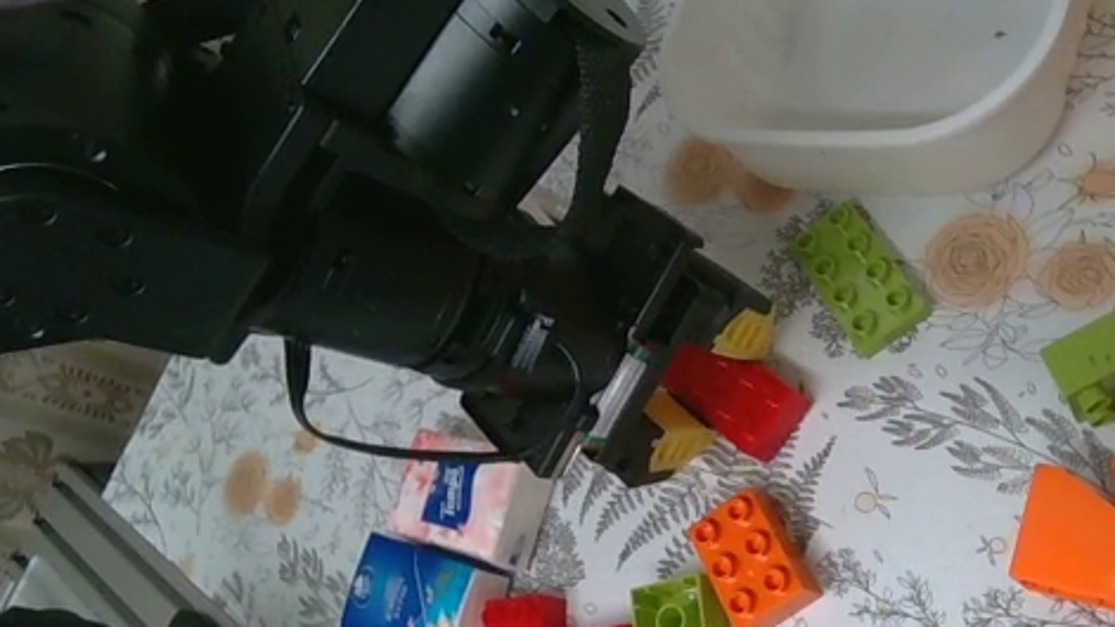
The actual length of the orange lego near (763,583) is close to 5.0cm.
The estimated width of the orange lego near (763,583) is 3.3cm.
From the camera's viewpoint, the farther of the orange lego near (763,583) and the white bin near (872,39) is the white bin.
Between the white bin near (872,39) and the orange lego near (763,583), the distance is 24.9cm.
